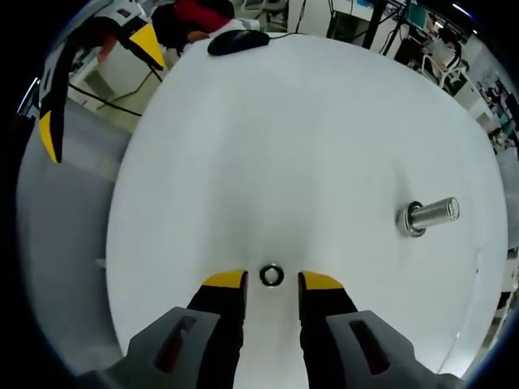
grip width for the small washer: 1.9 cm
